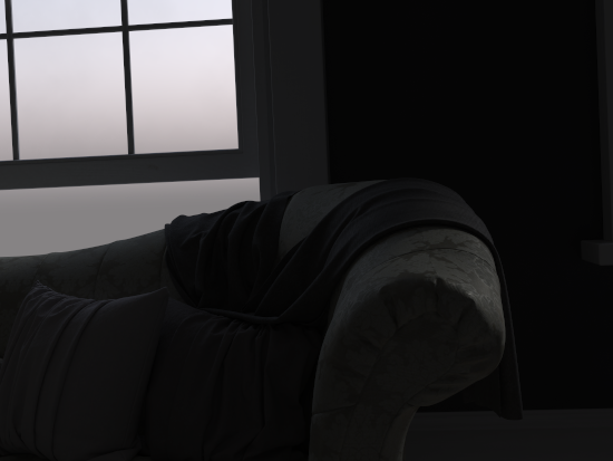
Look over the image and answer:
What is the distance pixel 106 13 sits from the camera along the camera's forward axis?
139 inches

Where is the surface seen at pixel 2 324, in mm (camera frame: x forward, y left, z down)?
(2903, 898, 277)

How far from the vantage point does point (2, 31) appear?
3.56 m

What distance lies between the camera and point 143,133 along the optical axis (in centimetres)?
353

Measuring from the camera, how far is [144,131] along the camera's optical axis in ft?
11.6

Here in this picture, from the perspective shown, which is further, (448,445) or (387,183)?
(448,445)

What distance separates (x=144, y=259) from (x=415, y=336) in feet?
4.22

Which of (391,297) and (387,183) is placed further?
(387,183)

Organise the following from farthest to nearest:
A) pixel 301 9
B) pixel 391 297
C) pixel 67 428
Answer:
pixel 301 9, pixel 67 428, pixel 391 297

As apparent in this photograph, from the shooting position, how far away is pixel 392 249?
2096 mm

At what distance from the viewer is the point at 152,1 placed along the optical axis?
351 cm

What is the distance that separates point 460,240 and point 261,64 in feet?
5.01

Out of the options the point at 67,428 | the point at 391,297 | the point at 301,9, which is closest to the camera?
the point at 391,297

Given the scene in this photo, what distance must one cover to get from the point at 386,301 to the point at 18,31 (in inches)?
89.0

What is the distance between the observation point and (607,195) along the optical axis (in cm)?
333

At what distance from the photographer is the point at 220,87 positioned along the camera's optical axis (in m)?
3.50

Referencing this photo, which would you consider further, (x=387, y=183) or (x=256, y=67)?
(x=256, y=67)

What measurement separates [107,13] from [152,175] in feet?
1.98

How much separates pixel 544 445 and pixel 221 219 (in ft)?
4.76

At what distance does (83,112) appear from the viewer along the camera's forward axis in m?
3.54

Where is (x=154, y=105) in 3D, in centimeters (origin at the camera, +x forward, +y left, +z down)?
(352, 54, -45)

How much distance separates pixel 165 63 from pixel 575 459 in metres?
2.00

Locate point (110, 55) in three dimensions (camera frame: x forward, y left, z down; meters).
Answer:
(3.53, 0.70, -0.63)
